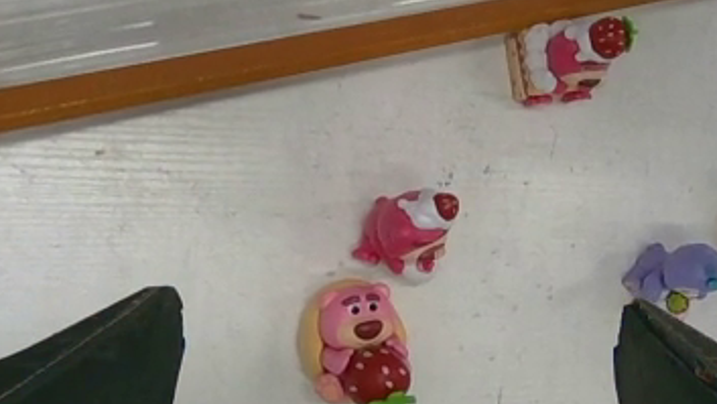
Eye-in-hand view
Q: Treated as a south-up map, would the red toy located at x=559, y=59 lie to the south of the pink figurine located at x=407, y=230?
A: Yes
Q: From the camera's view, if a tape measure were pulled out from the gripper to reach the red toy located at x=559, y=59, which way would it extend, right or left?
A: Right
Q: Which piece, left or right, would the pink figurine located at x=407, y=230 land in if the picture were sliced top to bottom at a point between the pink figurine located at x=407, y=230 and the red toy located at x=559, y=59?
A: Left
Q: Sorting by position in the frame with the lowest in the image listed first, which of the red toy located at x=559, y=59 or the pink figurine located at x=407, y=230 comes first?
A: The pink figurine
